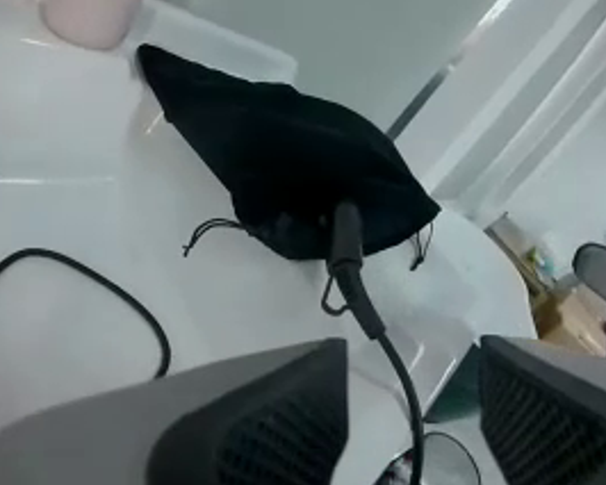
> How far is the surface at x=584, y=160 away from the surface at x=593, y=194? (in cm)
42.5 cm
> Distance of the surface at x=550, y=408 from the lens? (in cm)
6.8 cm
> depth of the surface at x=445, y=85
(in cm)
110.5 cm
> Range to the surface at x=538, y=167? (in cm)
246.4 cm
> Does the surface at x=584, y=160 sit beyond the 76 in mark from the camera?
Yes
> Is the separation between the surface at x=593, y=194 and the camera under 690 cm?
Yes
